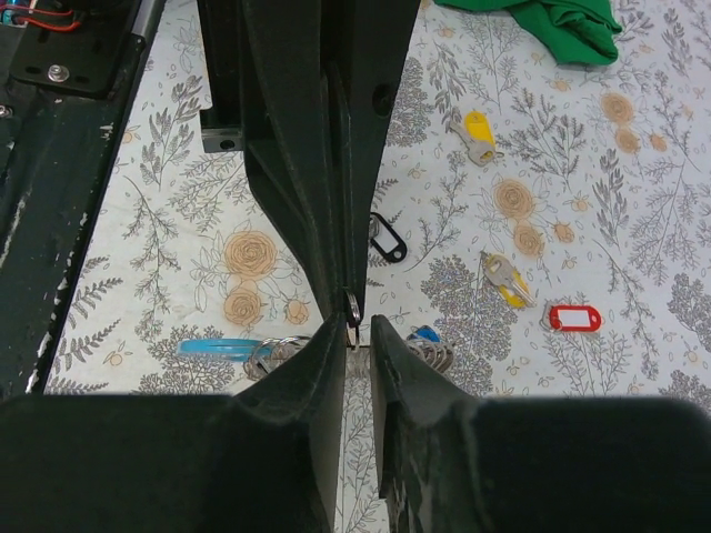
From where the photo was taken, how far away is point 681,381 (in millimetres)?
371

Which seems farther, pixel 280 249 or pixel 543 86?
pixel 543 86

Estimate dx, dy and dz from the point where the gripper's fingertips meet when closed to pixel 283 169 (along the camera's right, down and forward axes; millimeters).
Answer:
(-28, -57, 15)

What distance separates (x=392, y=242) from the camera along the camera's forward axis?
1.167 feet

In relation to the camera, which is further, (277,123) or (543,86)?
(543,86)

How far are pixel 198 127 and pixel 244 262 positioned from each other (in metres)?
0.12

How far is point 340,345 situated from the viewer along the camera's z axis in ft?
0.42

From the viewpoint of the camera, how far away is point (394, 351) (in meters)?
0.11

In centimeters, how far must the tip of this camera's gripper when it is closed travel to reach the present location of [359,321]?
1.1

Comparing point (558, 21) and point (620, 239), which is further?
point (558, 21)

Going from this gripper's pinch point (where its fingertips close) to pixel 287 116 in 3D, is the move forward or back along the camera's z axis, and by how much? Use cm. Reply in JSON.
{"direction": "back", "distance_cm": 2.5}

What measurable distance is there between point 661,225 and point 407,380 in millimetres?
441

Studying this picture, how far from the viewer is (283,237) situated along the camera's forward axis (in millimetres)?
183

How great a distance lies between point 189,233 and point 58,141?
12.4 centimetres

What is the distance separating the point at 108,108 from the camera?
345 millimetres

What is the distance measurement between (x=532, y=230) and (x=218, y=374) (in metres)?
0.29

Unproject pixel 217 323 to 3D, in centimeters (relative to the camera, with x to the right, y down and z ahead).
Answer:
(-10.2, 3.7, 31.2)

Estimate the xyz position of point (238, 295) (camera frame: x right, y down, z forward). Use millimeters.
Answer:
(-89, 18, 321)

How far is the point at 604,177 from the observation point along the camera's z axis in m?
0.42

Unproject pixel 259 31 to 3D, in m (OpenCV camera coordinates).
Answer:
(-0.025, -0.060, 0.108)

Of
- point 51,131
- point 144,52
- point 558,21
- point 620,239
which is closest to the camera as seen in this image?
point 51,131

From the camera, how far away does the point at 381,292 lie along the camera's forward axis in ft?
1.12

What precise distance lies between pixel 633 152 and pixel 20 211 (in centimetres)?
54.6

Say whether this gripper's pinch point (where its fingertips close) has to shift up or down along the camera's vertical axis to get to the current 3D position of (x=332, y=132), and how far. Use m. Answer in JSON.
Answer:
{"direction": "up", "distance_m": 0.063}

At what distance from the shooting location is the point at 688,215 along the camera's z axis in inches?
16.91

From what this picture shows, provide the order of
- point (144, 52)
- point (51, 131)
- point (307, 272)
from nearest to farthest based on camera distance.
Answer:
point (307, 272) → point (51, 131) → point (144, 52)

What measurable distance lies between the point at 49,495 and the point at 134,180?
348 millimetres
